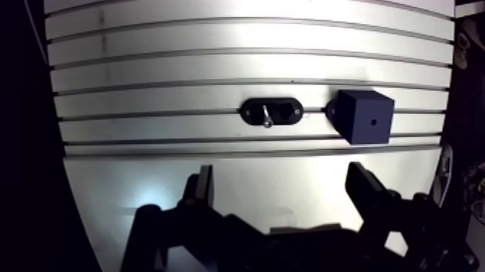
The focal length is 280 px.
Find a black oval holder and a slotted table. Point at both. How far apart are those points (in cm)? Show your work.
Black oval holder: at (288, 112), depth ≈ 44.2 cm
Slotted table: at (216, 64), depth ≈ 43.1 cm
Offset across the image ≈ 13.8 cm
Depth offset = 44.2 − 43.1 = 1.1 cm
Distance = √(offset across the image² + depth offset²) = √(13.8² + 1.1²) = 13.8 cm
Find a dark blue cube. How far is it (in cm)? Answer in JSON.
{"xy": [366, 116], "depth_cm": 39.4}
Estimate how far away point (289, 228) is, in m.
0.54
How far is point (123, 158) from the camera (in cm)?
47.6
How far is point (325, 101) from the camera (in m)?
0.46
